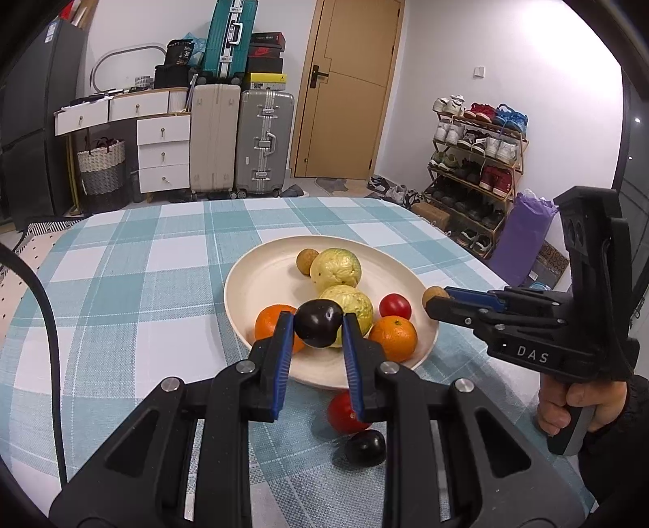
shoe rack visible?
yes
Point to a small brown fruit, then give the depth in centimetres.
(306, 258), 28.9 centimeters
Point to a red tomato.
(345, 414)
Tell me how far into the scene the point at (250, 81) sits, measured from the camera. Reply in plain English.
Around 146.4 centimeters.
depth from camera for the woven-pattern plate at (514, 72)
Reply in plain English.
I don't see the woven-pattern plate anywhere in the frame.
